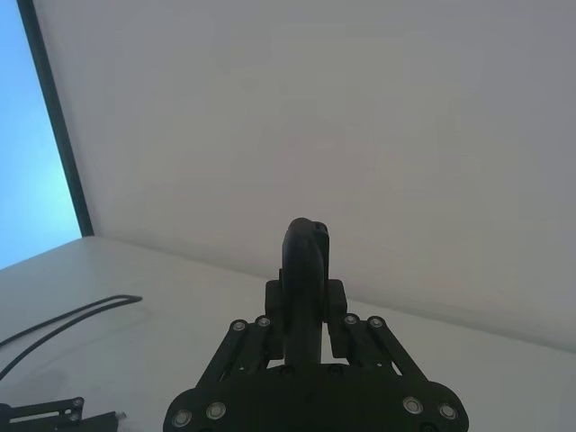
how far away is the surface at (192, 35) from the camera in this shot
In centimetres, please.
48.0 cm
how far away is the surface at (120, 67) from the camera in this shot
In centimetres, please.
56.0 cm
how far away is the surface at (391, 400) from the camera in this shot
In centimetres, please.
9.9 cm
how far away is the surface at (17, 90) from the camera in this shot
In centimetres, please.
64.4 cm
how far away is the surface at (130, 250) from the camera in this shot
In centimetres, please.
65.5 cm
